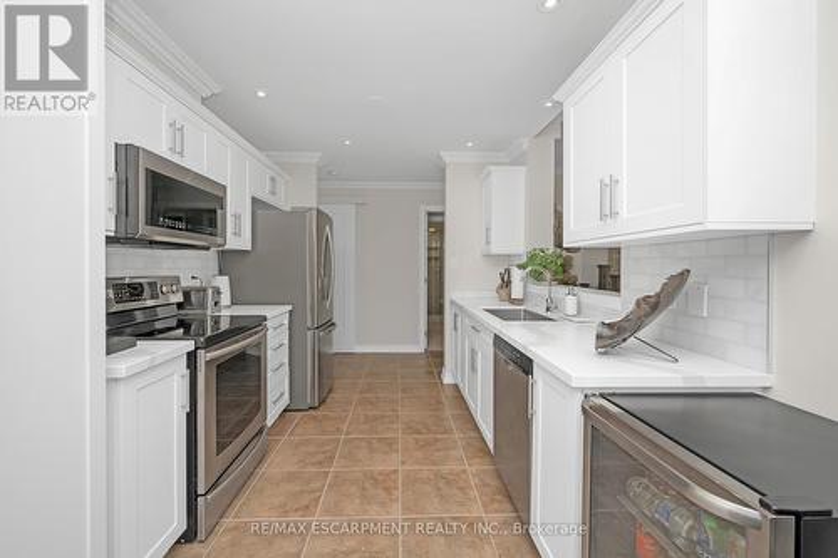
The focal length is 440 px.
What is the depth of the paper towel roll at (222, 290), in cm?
353.3
